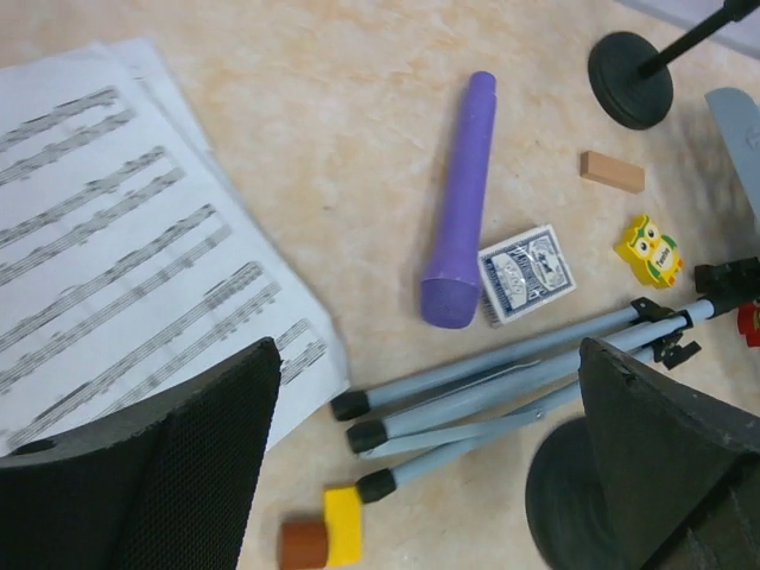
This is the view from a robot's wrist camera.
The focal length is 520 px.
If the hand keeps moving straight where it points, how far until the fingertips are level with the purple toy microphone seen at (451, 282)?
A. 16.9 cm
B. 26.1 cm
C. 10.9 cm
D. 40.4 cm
A
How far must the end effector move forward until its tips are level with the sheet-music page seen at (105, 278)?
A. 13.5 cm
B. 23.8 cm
A
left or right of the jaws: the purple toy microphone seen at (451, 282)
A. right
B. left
A
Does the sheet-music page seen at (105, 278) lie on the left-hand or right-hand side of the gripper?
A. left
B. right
A
